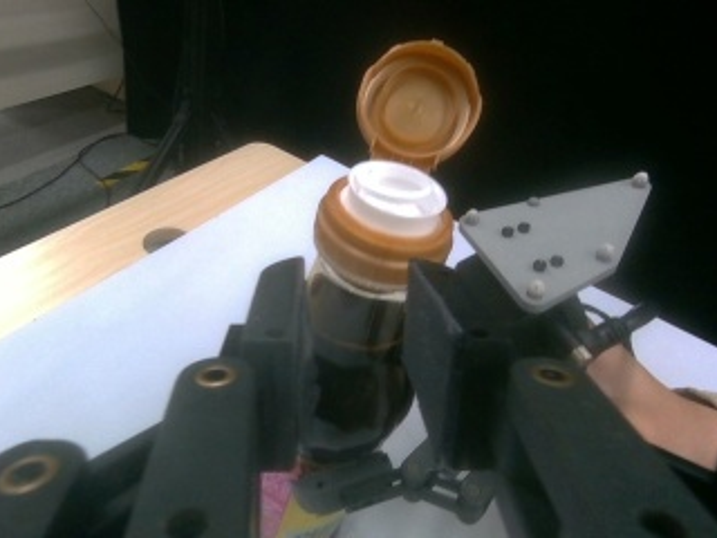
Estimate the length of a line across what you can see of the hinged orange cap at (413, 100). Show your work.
Physical size ≈ 3.7 cm
Edge pixels: (362, 88), (477, 117)
Size in the image = √((477 − 362)² + (117 − 88)²) = 119 px
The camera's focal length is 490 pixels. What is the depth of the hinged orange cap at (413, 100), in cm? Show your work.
Distance = focal length × physical size / size in the image = 490 × 3.7 / 119 = 15.2 cm
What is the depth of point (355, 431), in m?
0.174
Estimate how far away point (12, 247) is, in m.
1.339
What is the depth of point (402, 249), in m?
0.129
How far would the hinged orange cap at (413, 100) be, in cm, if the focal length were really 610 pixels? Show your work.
Distance = focal length × physical size / size in the image = 610 × 3.7 / 119 = 19.0 cm
